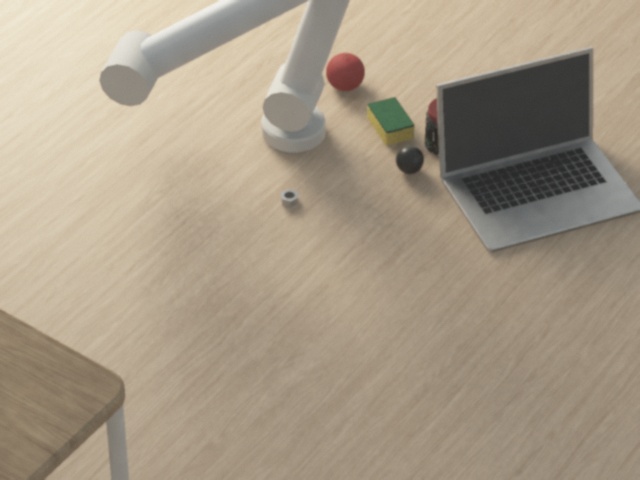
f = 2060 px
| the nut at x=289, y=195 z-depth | 4.02 metres |
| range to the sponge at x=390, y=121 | 4.14 metres |
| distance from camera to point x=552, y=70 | 4.03 metres |
